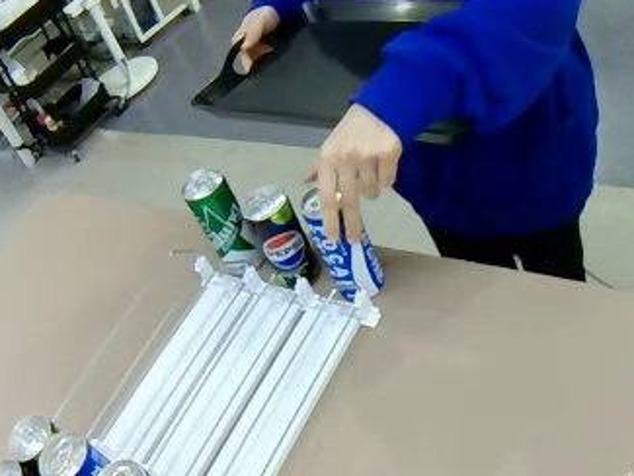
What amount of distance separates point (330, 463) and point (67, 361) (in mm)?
401

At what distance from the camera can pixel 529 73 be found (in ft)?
1.997

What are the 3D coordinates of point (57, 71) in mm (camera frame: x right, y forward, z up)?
(-1174, 2981, 741)

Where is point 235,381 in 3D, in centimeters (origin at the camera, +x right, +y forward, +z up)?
(-8.8, 73.3, -14.9)

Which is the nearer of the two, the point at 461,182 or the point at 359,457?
the point at 359,457

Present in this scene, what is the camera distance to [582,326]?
64.2 centimetres

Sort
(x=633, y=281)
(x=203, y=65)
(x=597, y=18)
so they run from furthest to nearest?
(x=203, y=65) → (x=597, y=18) → (x=633, y=281)

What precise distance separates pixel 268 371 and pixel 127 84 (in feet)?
9.115

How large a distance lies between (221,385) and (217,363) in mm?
31

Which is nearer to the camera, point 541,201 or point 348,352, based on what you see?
point 348,352

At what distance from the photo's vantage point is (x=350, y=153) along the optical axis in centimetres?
58.7

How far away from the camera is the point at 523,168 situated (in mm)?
884

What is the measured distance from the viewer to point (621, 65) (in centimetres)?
232.2

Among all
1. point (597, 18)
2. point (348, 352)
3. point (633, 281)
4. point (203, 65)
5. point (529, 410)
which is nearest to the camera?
point (529, 410)

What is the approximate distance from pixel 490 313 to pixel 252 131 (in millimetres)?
2117

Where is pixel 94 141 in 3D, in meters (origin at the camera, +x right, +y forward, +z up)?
(-1.016, 3.103, 0.438)

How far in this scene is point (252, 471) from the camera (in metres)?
0.649

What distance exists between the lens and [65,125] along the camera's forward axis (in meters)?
3.031

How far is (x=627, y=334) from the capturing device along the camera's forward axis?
2.028ft

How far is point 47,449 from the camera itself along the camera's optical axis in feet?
1.865

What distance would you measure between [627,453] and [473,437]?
0.138 m

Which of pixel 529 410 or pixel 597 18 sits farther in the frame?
pixel 597 18

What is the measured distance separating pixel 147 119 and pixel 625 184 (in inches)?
80.48
